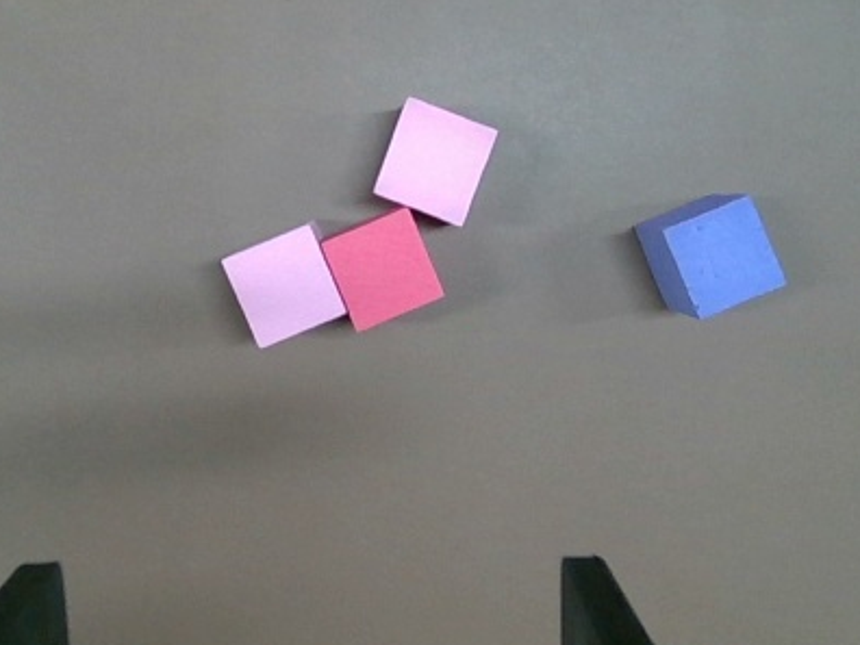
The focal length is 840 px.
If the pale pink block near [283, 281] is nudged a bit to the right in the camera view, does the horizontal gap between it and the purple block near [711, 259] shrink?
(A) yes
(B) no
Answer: A
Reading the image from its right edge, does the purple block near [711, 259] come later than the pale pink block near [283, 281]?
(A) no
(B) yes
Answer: A
